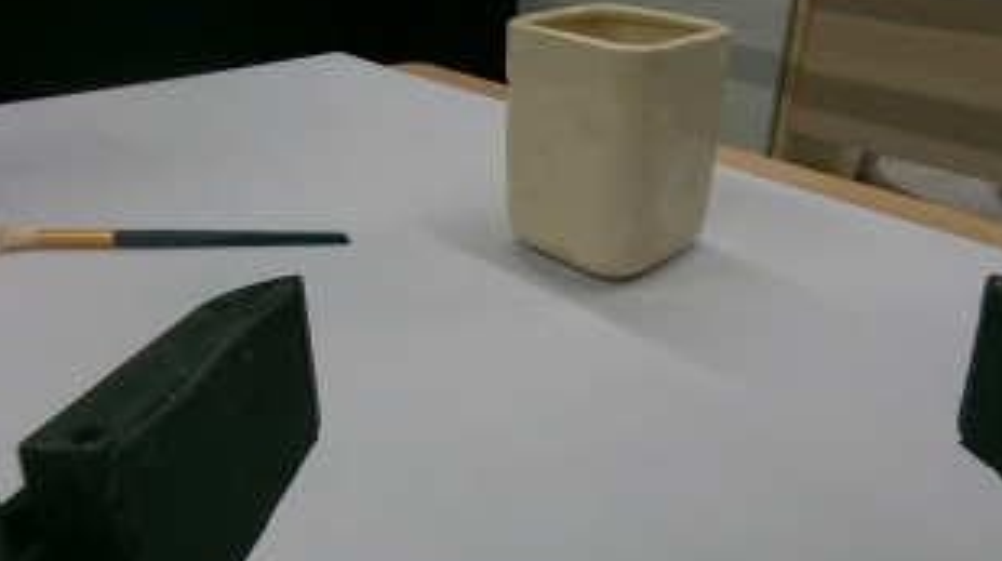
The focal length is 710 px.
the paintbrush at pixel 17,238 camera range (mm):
326
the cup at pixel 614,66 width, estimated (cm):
9
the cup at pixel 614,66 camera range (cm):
27
